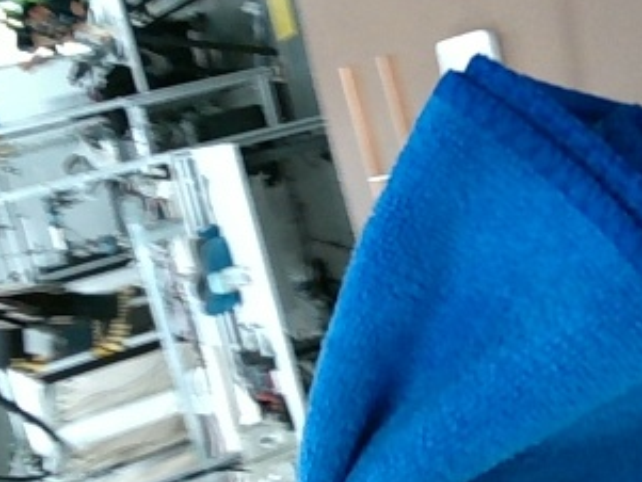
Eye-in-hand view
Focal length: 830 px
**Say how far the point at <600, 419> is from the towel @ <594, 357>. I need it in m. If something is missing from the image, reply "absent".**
Approximately 0.021 meters

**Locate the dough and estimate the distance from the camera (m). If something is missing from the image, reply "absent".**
absent

